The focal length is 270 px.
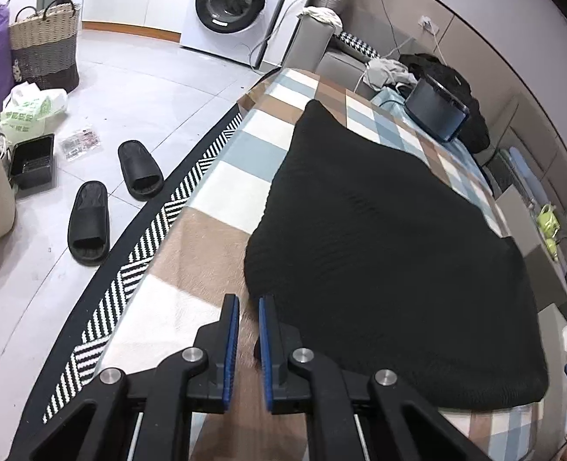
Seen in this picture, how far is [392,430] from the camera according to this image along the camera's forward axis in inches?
1.88

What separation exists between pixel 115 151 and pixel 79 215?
375 millimetres

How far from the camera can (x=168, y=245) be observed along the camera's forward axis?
0.636 feet

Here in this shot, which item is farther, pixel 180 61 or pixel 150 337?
pixel 180 61

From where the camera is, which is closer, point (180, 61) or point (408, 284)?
point (408, 284)

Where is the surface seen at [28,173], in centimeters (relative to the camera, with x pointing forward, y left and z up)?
(59.3, 86.7, 20.7)

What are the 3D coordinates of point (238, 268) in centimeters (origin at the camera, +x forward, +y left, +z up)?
(20.7, 3.5, -2.9)

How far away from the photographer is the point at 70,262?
0.585 meters

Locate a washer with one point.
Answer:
(235, 5)

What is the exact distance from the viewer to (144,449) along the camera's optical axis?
0.036m

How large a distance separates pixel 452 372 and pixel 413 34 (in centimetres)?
281.4

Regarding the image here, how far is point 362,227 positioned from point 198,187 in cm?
15.5

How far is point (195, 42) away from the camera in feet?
5.668

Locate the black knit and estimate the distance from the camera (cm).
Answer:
[389,238], 23.8 cm

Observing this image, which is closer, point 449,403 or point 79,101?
point 449,403

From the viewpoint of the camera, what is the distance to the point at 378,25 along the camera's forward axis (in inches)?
71.37

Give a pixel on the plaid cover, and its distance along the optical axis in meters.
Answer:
(193,243), 0.204 meters

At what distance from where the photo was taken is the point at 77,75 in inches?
40.40

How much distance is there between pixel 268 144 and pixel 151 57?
75.72 inches

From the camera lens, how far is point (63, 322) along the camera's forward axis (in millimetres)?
489
